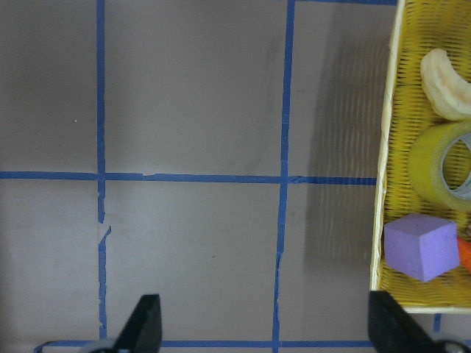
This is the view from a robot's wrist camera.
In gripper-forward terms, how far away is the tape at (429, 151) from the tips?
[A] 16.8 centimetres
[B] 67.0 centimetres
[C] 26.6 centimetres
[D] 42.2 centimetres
[C]
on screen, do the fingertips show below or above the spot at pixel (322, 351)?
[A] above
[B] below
[A]
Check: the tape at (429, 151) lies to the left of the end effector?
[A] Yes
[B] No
[B]
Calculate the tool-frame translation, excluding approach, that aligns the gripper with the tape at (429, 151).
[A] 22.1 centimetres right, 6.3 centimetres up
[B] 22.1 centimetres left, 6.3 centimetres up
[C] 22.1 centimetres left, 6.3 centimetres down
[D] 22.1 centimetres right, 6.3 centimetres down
[A]
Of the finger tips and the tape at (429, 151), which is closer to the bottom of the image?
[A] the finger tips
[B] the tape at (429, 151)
[A]
